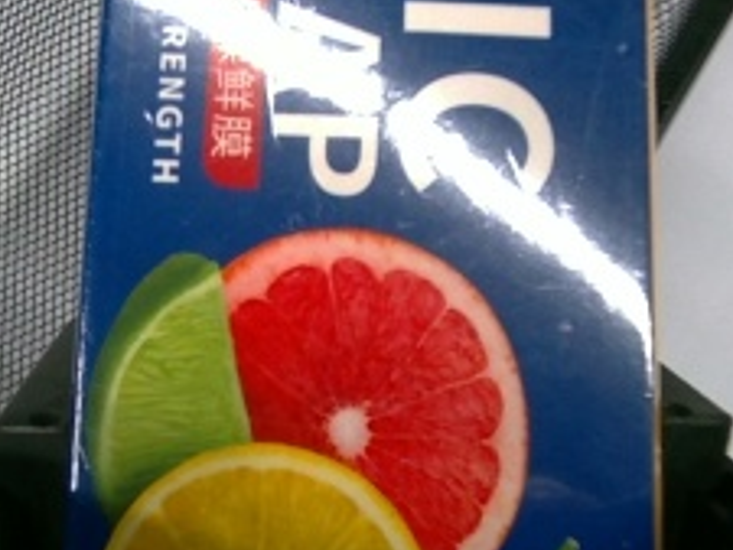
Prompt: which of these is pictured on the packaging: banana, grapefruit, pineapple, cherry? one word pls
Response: Grapefruit

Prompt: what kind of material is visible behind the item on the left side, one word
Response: Mesh

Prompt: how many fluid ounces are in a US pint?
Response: There are 16 US fluid ounces in a US pint.

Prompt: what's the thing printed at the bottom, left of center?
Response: It's a picture of a yellow citrus slice, probably lemon or orange.

Prompt: Where along the depth axis is the plastic wrap box at column 376, row 333, counting from the camera?
Response: 7.0 cm

Prompt: How long would a straight line from point column 291, row 92 to point column 229, row 382 be?
Response: 3.0 cm

Prompt: Measured from the camera, is point column 24, row 56 farther than point column 281, row 239? Reply YES or NO.
Response: YES

